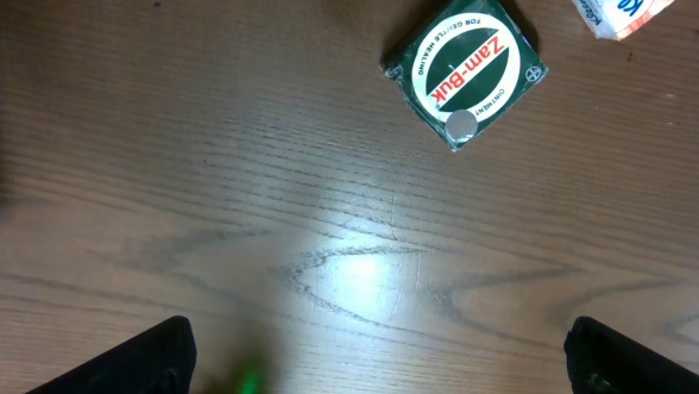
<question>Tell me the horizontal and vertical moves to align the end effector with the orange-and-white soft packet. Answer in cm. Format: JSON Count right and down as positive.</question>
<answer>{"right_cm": 11.6, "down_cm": -7.5}</answer>
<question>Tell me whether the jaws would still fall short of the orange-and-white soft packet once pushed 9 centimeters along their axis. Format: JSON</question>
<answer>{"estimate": true}</answer>
